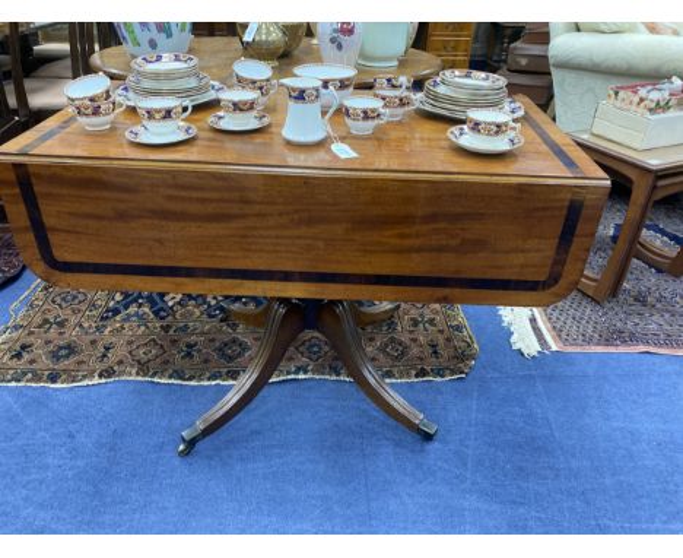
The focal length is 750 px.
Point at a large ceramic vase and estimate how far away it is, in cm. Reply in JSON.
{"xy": [153, 37], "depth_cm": 164.2}
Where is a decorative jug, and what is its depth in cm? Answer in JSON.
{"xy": [305, 111], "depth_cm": 135.8}
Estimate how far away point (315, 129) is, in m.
1.375
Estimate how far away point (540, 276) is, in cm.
136.3
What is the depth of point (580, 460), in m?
1.612
